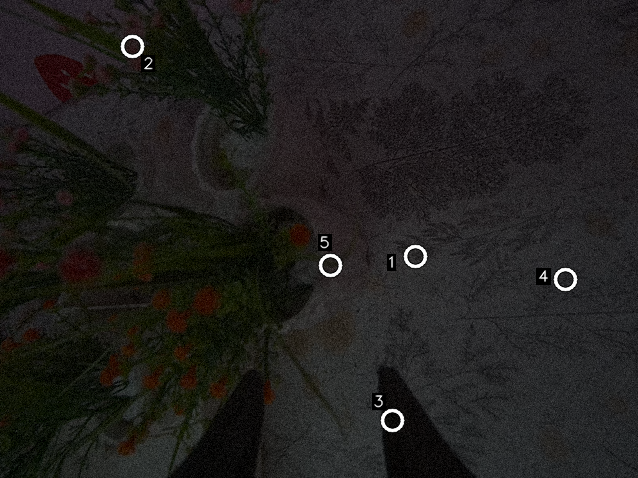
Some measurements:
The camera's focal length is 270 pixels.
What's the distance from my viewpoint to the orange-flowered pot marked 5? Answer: 15.9 cm.
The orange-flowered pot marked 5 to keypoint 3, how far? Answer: 8.8 cm.
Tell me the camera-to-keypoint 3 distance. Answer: 7.9 cm.
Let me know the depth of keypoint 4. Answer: 17.1 cm.
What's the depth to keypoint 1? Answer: 21.1 cm.
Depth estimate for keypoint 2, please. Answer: 11.5 cm.
